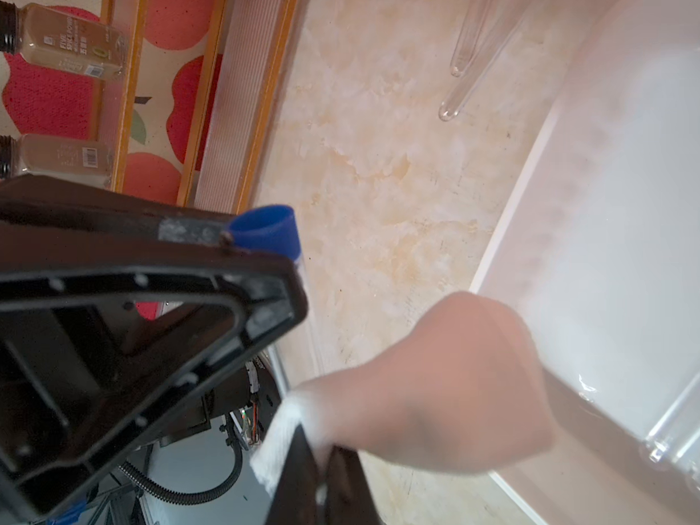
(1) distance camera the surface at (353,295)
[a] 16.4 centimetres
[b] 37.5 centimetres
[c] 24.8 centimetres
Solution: b
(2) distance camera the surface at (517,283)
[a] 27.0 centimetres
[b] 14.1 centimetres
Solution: a
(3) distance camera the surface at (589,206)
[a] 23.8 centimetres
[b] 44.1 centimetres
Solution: a
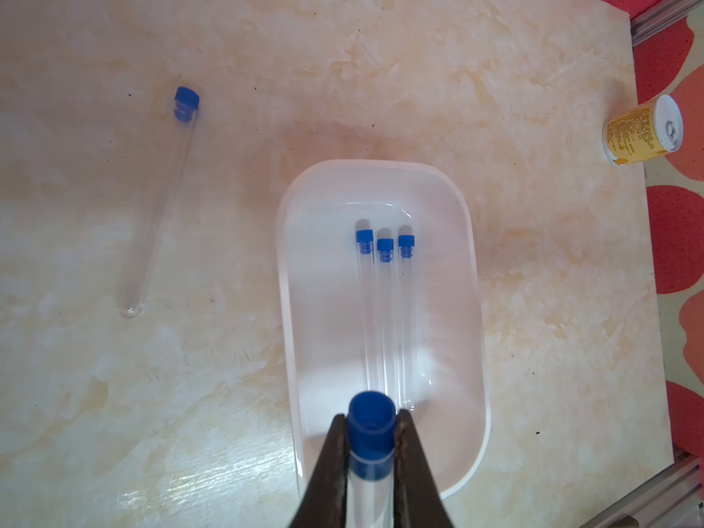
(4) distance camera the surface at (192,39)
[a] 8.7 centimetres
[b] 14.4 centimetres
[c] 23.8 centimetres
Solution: c
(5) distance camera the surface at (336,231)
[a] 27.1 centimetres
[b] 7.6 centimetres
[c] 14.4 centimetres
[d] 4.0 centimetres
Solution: a
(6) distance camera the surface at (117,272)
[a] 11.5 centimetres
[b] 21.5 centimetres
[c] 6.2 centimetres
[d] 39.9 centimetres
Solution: b
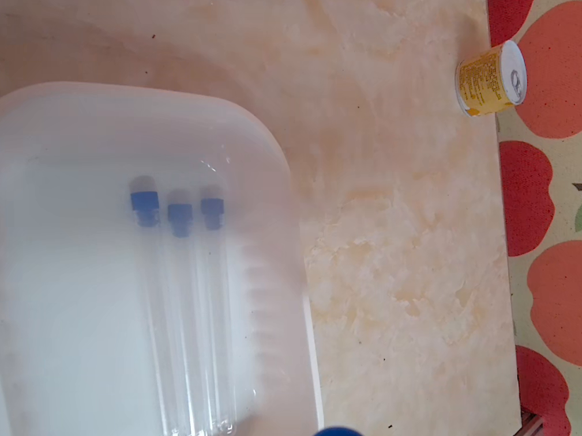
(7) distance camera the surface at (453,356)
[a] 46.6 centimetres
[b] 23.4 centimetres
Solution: a
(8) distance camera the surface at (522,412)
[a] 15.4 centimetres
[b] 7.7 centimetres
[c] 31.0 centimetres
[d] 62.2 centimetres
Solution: d
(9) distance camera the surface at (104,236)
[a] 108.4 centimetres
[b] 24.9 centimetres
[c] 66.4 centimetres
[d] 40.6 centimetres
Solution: b
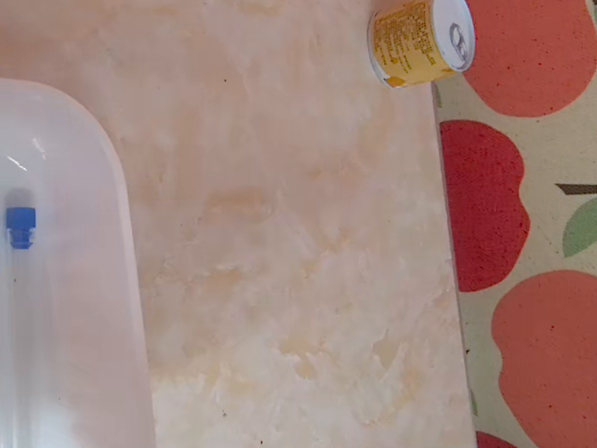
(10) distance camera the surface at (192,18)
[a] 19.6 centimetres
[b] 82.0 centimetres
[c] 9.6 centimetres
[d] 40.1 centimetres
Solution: d
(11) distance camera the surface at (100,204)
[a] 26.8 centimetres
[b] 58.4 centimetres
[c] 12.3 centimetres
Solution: a
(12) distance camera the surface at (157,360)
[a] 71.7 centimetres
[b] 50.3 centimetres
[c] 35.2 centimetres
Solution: c
